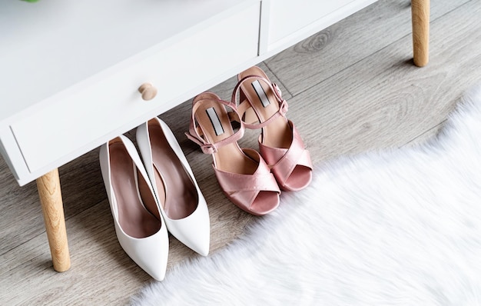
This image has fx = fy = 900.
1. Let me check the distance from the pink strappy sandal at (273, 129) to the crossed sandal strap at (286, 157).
0.08 m.
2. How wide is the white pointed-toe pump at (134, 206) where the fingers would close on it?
0.07 m.
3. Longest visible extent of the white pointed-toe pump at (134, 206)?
0.24 m.
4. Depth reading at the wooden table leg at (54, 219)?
1.34 m.
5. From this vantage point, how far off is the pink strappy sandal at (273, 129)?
1.56 m.
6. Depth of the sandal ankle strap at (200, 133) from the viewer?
1.54 m.
